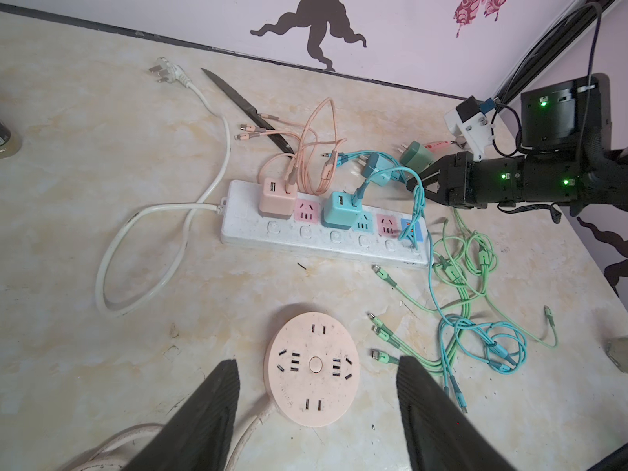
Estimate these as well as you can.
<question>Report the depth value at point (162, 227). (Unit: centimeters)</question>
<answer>31.8 cm</answer>
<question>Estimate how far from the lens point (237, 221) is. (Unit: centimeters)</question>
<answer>31.8 cm</answer>
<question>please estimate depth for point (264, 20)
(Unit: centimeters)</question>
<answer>49.0 cm</answer>
